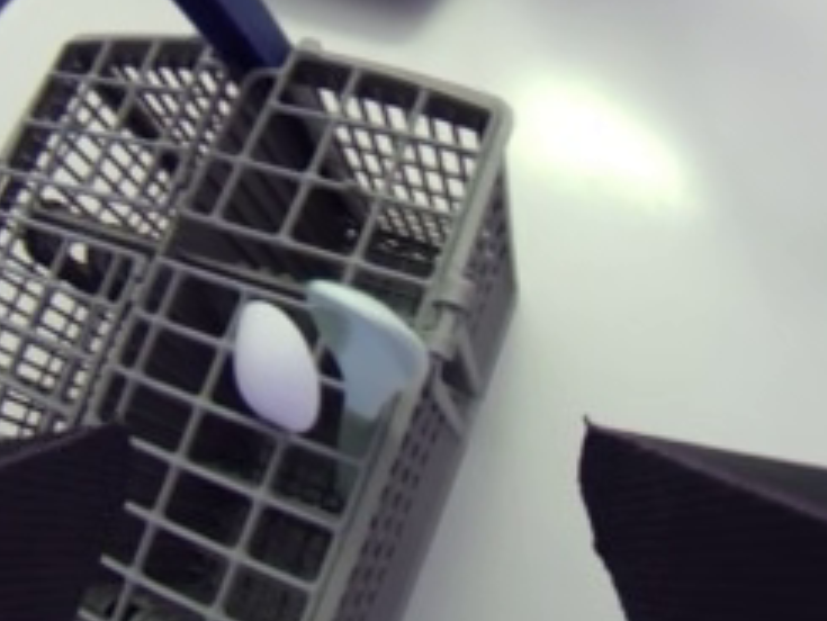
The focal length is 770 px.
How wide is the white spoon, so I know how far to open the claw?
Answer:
~1.8 cm.
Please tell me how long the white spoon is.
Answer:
~2.8 cm.
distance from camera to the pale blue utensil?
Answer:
~13.6 cm.
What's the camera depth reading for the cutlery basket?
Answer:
~20.5 cm.
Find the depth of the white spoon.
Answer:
~14.3 cm.
